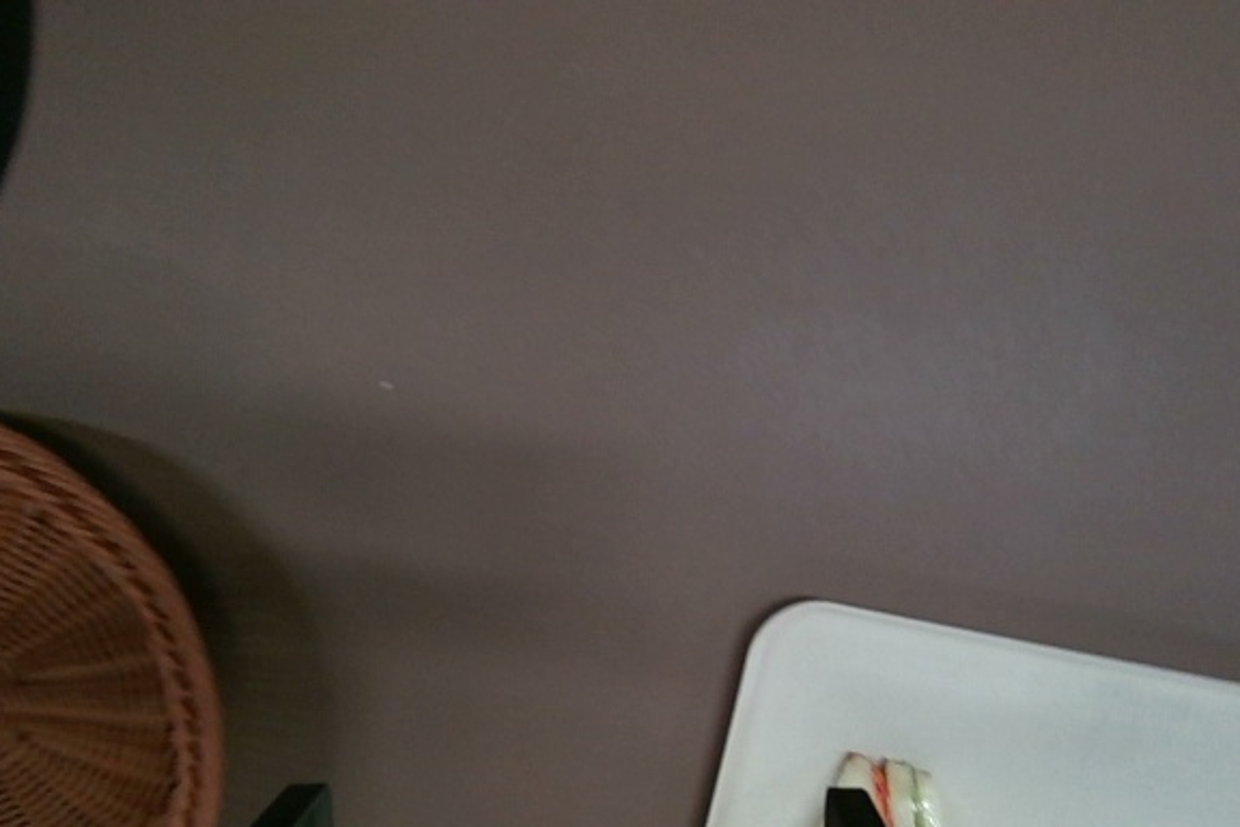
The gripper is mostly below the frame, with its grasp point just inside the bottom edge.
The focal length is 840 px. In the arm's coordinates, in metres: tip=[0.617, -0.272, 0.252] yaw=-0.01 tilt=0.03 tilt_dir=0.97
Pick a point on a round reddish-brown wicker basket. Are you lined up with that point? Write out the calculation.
Round reddish-brown wicker basket: at (85, 690)
Going straight down, the gripper lands at: (610, 565)
Error right in the picture ~ -0.248 m
Error up in the picture ~ -0.052 m
Picture right, in the arm's axes = (cos(yaw), sin(yaw)) = (cos(-0.01), sin(-0.01)) = (1.000, -0.010)
Picture up, in the arm's axes = (-sin(yaw), cos(yaw)) = (0.010, 1.000)
Move = error right * picture right + error up * picture up = -0.248 * (1.000, -0.010) + (-0.052) * (0.010, 1.000) = (-0.249, -0.050) m
Target = tip + move = (0.617, -0.272) + (-0.249, -0.050) = (0.368, -0.322) m
Distance to move = sqrt((-0.249)**2 + (-0.050)**2) = 0.254 m
Lined up (within 0.02 m)? 0.254 >= 0.02, so no
